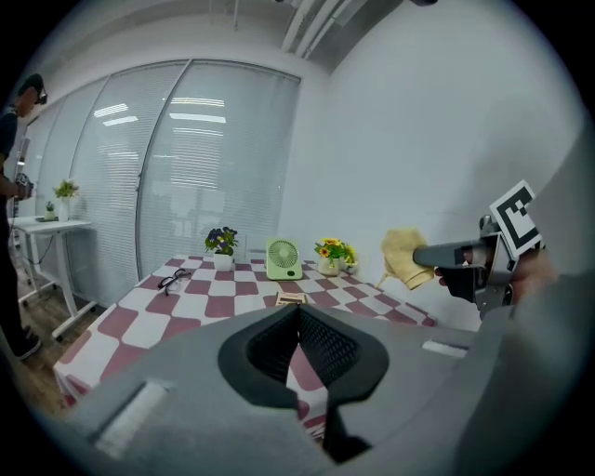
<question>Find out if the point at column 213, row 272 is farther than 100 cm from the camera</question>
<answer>no</answer>
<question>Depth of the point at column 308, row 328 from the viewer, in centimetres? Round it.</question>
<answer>~9 cm</answer>
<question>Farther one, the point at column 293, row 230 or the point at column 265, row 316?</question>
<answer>the point at column 293, row 230</answer>
